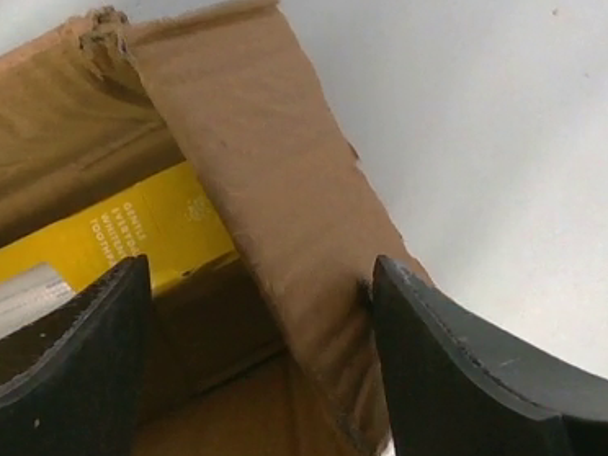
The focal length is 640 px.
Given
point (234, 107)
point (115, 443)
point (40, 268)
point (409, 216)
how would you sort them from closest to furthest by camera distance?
point (115, 443) < point (234, 107) < point (40, 268) < point (409, 216)

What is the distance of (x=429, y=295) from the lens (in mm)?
117

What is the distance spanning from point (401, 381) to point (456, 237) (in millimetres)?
161

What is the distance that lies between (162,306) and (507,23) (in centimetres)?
18.6

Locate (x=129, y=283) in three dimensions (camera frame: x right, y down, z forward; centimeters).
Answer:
(-3.5, 1.1, 12.7)

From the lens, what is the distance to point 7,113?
144 mm

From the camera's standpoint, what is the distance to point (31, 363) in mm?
84

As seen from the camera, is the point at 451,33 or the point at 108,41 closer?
the point at 108,41

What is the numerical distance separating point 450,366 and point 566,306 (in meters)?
0.205

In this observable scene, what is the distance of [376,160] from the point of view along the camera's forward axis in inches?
10.71

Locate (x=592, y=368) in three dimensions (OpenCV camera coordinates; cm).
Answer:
(11.7, 5.7, 27.3)

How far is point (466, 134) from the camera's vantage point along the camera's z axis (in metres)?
0.273

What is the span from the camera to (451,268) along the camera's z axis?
0.891 feet

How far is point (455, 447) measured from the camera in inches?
3.46

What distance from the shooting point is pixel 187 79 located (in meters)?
0.134

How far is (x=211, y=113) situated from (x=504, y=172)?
0.171m

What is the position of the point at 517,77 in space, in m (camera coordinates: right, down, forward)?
(0.089, -0.065, 0.274)

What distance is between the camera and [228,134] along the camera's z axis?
138mm

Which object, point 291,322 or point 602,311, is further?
point 602,311

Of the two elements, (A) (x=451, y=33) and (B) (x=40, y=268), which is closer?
(B) (x=40, y=268)

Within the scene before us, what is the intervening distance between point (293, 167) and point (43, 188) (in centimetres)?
12.5

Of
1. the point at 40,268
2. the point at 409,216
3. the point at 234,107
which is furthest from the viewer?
the point at 409,216

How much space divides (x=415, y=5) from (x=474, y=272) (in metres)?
0.116
